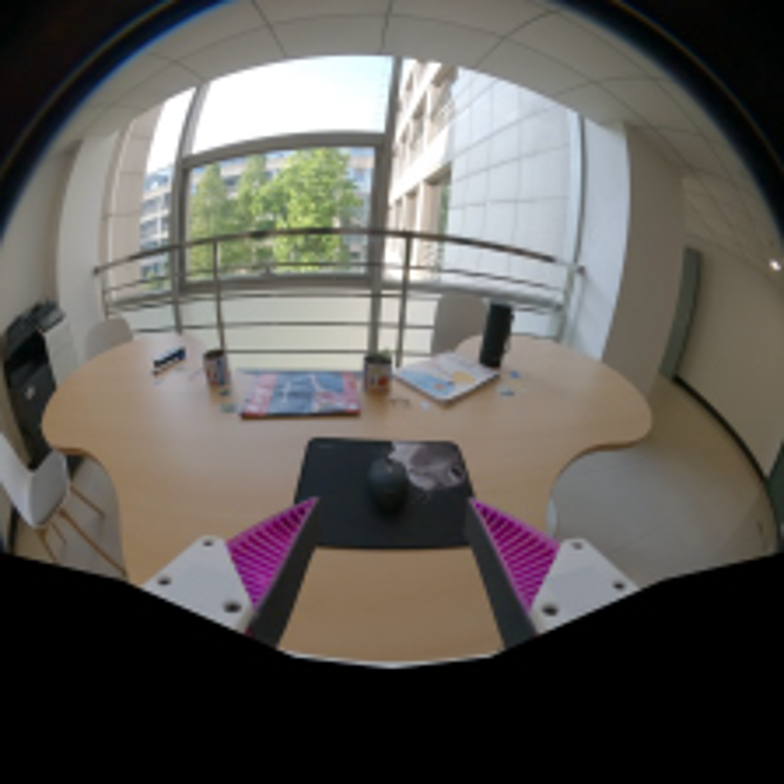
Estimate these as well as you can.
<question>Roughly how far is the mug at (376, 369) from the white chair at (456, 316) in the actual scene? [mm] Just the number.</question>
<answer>1066</answer>
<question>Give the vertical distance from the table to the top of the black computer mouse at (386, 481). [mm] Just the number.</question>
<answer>39</answer>
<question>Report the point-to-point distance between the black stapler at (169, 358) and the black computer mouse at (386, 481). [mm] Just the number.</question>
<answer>858</answer>
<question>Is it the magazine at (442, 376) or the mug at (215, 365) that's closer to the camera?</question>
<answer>mug</answer>
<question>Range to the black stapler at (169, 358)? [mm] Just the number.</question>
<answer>822</answer>
